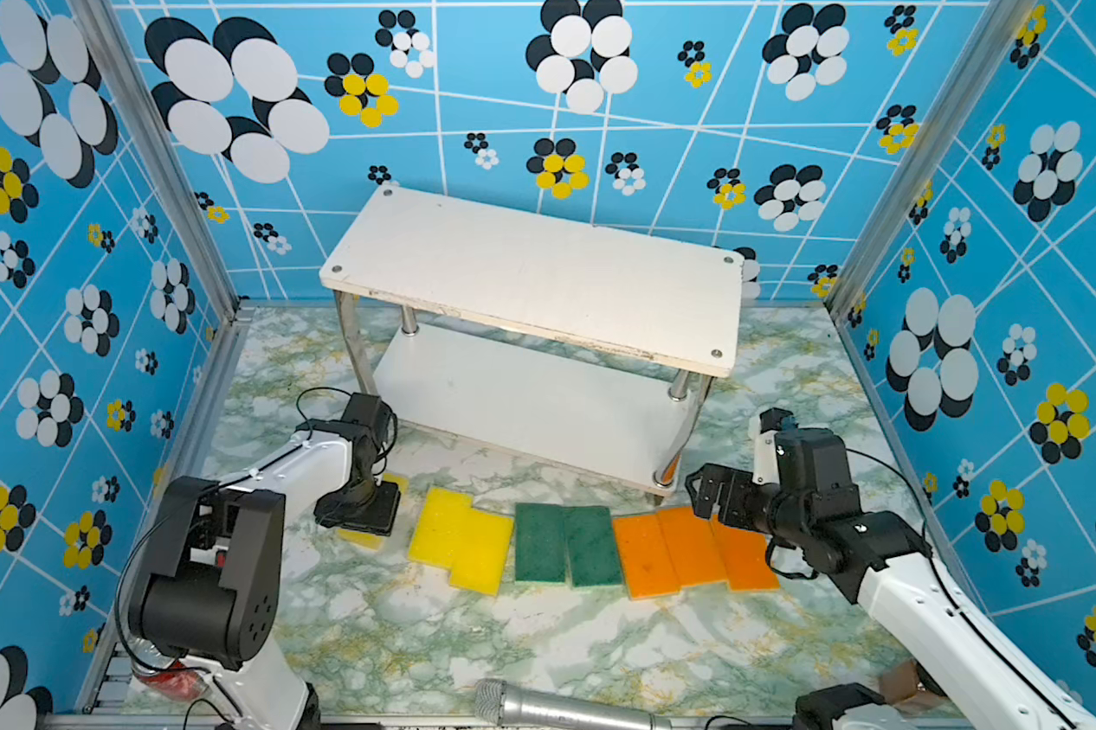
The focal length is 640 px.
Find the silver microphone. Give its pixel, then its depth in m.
(498, 701), 0.754 m
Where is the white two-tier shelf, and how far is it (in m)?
(594, 367), 1.059 m
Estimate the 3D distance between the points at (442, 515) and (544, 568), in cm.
17.1
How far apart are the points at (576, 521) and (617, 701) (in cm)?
23.6
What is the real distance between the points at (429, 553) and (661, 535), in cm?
33.3
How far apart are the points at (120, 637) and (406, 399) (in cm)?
59.5
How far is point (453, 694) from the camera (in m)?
0.80
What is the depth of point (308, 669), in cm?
82.2
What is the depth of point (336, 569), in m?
0.91
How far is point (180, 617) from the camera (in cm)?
47.1
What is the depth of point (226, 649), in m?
0.47
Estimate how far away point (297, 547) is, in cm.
93.1
